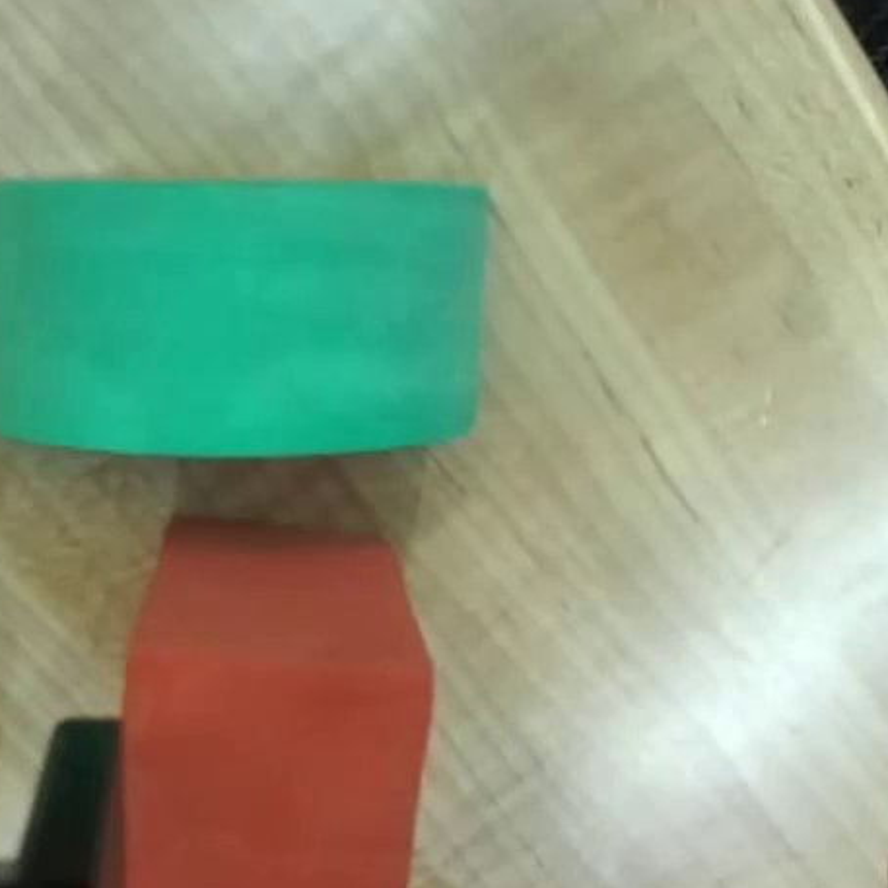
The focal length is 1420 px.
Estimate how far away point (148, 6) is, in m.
0.221
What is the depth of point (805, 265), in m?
0.229
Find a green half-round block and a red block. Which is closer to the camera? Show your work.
Green half-round block: at (212, 317), depth: about 19.5 cm
Red block: at (280, 661), depth: about 16.8 cm
Depths: 16.8 < 19.5
Answer: red block
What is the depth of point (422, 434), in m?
0.210
